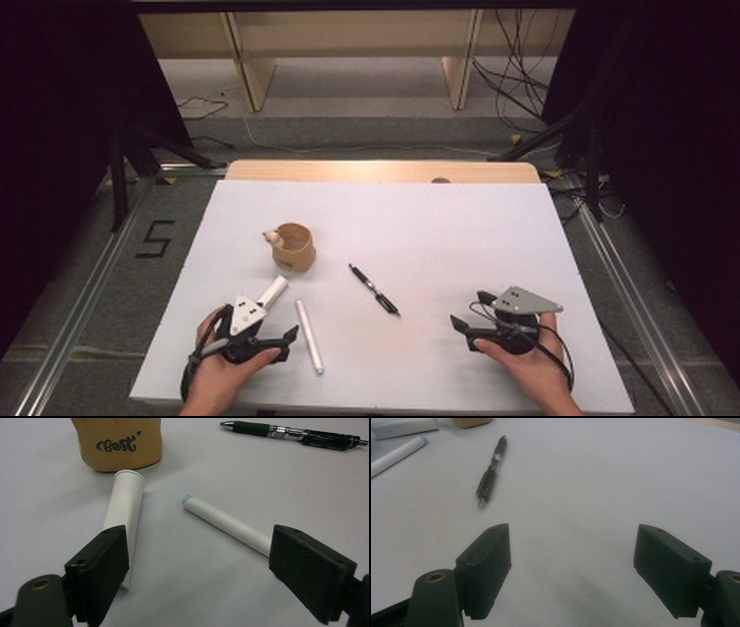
1. how far away is the tan cup located at (117, 441) from the camera in this shot
Around 157 mm
2. Which one's further back, the point at (222, 617) or the point at (352, 506)?
The point at (352, 506)
3. Compute the depth of the point at (211, 518) in camera coordinates.
Around 144 mm
4. Quick one: depth of the point at (150, 511)?
Around 164 mm
5. What's the range from the camera to the point at (77, 512)?
Around 165 mm
6. I'd like to know the distance between the point at (211, 518) and the tan cup located at (117, 441).
Around 101 mm
